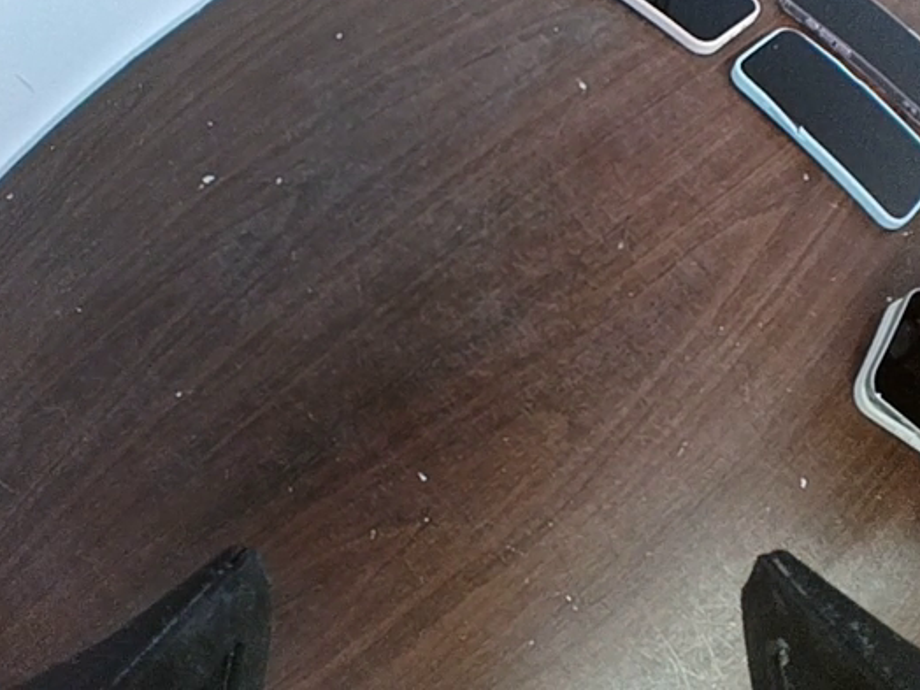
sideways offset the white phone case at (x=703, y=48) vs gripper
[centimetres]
right 13.0 cm

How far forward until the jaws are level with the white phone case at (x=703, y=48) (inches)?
13.0 in

